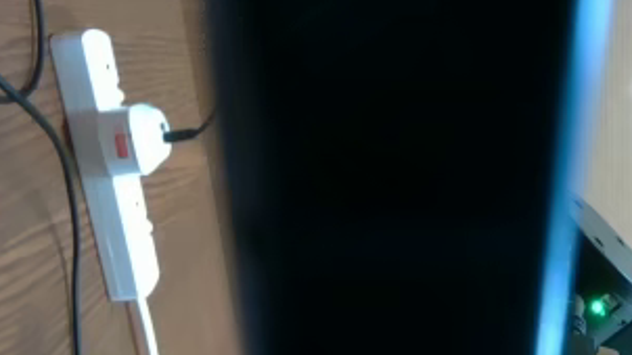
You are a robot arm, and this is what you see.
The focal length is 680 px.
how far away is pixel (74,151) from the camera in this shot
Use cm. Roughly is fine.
52
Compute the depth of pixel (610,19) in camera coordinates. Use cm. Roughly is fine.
89
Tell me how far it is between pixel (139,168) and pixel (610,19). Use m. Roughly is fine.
0.67
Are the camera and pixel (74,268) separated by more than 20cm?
Yep.
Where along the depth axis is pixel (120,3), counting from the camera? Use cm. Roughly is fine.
66
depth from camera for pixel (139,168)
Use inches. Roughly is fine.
20
